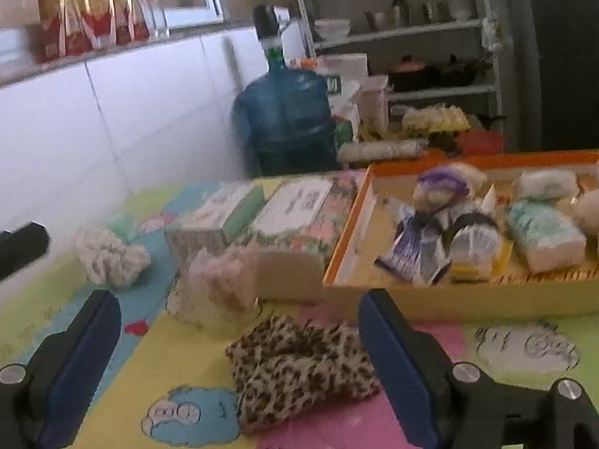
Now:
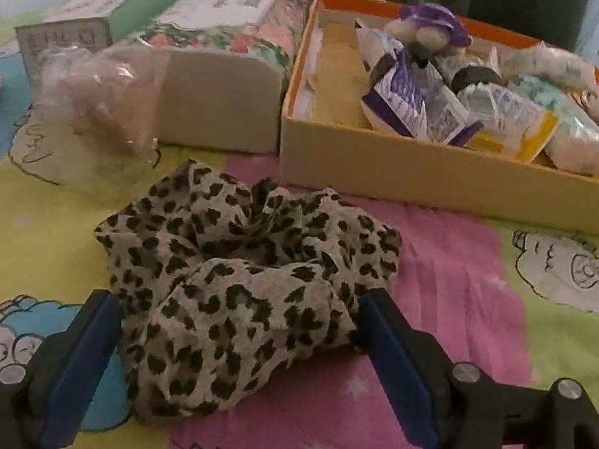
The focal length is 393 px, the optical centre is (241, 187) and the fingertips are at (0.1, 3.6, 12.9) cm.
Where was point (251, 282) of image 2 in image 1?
[293, 364]
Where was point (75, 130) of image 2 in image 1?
[209, 297]
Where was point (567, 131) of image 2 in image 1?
[535, 244]
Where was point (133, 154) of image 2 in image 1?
[244, 310]
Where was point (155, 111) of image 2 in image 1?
[254, 285]
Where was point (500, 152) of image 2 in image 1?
[477, 274]
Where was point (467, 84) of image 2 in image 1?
[459, 229]
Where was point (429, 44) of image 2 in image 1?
[437, 201]
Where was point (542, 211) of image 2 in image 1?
[509, 310]
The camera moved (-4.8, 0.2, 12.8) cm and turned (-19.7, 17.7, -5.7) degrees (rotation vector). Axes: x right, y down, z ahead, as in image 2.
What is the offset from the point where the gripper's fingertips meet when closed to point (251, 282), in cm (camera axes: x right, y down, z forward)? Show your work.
In image 1: (293, 364)
Lens distortion: noticeable, but triangulation still works here
With the camera's turn undone = (293, 364) rotated by (19.7, -17.7, 5.7) degrees = (160, 217)
Shift in x = 160 − 251 = -91 px
Pixels from centre = 160 − 241 = -81 px
Depth = (focal length × move right − pixels from centre × move ahead) / shift = (393 × (-4.8) − (-81) × 12.8) / (-91) = (-1886.4 − (-1036.8)) / (-91) = -849.6 / (-91) = 9.3 cm
Right of the camera = (x − centre x) × depth / focal length = (251 − 241) × 9.3 / 393 = 0.2 cm
Down from the camera = (y − centre y) × depth / focal length = (282 − 187) × 9.3 / 393 = 2.2 cm
From the fingertips = (right, down, depth) − fingertips = (0.2, 2.2, 9.3) − (0.1, 3.6, 12.9) = (0.1, -1.4, -3.6) cm
Between the fingers? no
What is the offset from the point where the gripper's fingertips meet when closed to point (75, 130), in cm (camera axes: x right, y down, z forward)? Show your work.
In image 1: (209, 297)
Lens distortion: too large to triangulate
Depth by eye ≈ 14.9 cm
Right of the camera ≈ -6.8 cm
Down from the camera ≈ -2.3 cm
From the fingertips = (right, down, depth) − fingertips = (-6.8, -2.3, 14.9) − (0.1, 3.6, 12.9) = (-6.9, -5.9, 2.0) cm
Between the fingers? no
